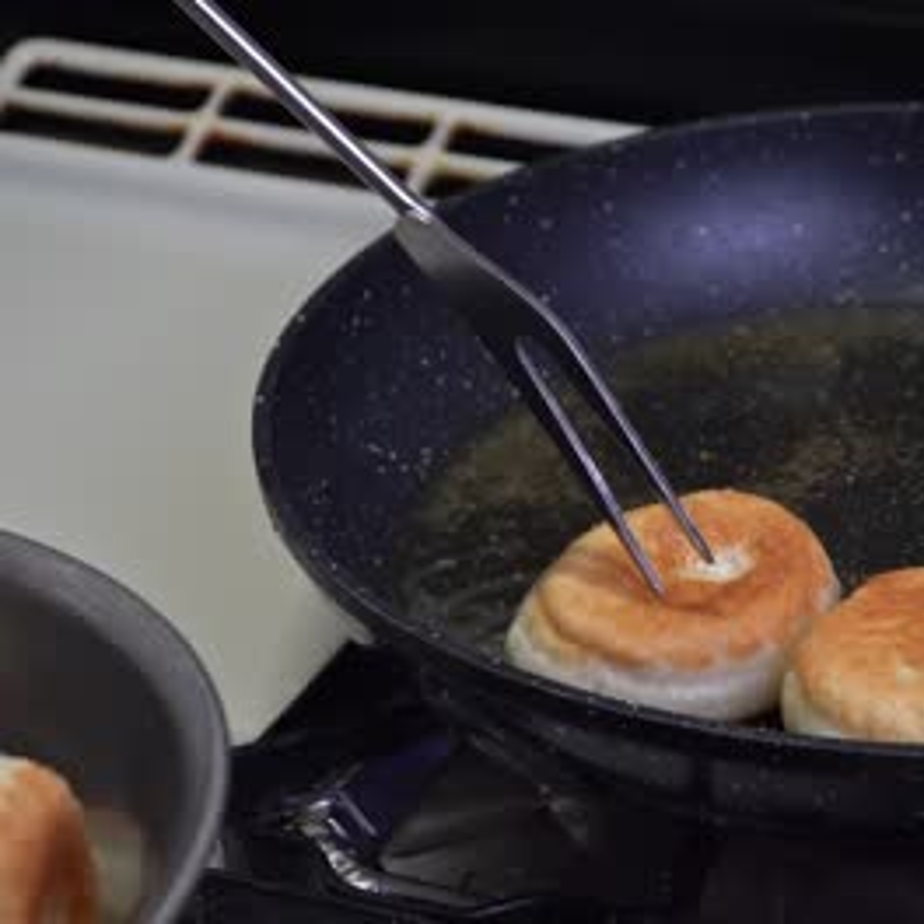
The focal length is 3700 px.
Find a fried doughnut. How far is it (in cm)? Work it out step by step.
Pixel: (694, 610)
Opposite edges: (509, 645), (834, 575)
Apparent size = √((834 - 509)² + (645 - 575)²) = 332 px
Actual size ≈ 7.2 cm
Distance from the camera = focal length × actual size / apparent size = 3700 × 7.2 / 332 = 80.2 cm
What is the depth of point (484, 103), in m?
1.07
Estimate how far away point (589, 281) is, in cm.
95.0
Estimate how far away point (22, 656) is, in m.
0.69
